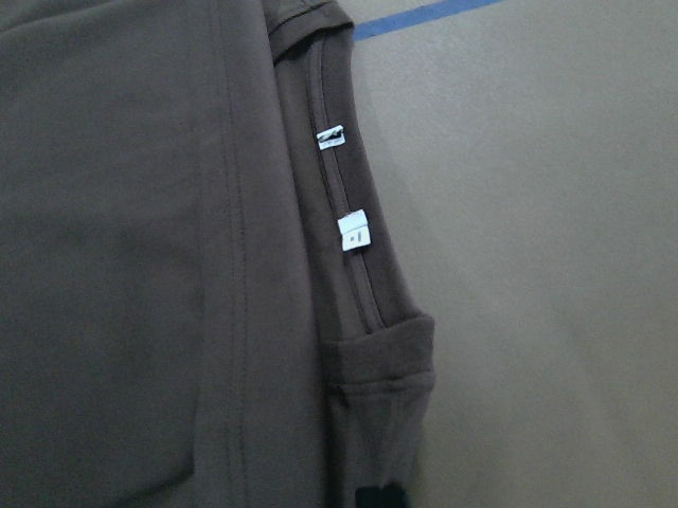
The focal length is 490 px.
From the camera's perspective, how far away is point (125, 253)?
0.234m

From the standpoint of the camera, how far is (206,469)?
184 mm

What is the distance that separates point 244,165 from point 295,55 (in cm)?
7.2

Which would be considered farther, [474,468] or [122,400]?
[122,400]

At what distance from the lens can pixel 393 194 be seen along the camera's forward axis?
0.229 meters

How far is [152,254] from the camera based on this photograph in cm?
23.3

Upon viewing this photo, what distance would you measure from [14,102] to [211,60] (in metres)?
0.115

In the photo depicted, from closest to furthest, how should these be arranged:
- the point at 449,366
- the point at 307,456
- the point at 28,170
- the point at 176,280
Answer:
1. the point at 307,456
2. the point at 449,366
3. the point at 176,280
4. the point at 28,170

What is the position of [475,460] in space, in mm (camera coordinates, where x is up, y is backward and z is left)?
(-82, -192, -53)

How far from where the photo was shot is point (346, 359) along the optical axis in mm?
190

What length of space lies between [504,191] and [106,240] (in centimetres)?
19.0

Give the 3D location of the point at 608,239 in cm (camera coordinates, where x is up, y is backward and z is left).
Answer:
(0.6, -21.2, -11.6)

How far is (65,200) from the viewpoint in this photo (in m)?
0.245

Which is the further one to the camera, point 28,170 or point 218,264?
point 28,170

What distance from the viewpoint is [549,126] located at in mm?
230

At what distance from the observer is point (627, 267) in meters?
0.207

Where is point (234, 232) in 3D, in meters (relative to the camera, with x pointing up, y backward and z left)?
(0.009, -0.217, 0.047)

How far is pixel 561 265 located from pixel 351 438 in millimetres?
115

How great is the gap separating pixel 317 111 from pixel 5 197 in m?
0.166

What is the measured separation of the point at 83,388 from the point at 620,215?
0.815 feet

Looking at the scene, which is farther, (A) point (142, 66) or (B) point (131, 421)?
(A) point (142, 66)

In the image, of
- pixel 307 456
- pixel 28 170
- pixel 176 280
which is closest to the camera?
pixel 307 456

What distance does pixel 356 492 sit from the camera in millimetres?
175
